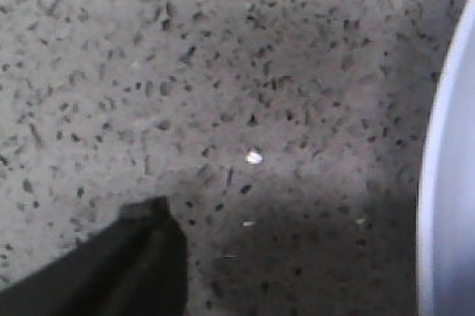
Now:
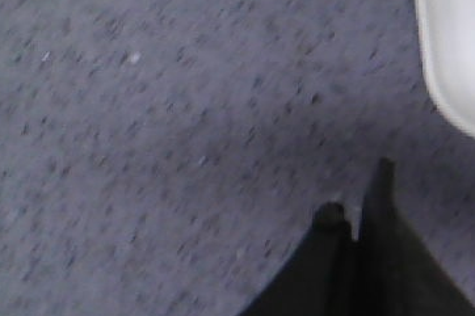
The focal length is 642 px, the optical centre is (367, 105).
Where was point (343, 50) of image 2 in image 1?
out of view
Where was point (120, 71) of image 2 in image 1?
out of view
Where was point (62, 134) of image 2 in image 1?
out of view
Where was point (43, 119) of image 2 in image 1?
out of view
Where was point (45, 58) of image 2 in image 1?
out of view
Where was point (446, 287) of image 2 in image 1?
on the gripper
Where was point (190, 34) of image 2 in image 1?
out of view
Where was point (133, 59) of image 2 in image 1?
out of view
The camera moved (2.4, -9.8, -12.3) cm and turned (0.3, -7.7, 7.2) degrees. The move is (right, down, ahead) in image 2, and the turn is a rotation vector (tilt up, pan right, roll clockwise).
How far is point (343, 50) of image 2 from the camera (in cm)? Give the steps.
In image 1: out of view, so can't triangulate
Depth by eye: about 28.3 cm
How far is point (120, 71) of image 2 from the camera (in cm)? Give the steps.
In image 1: out of view, so can't triangulate
Depth by eye: about 29.0 cm
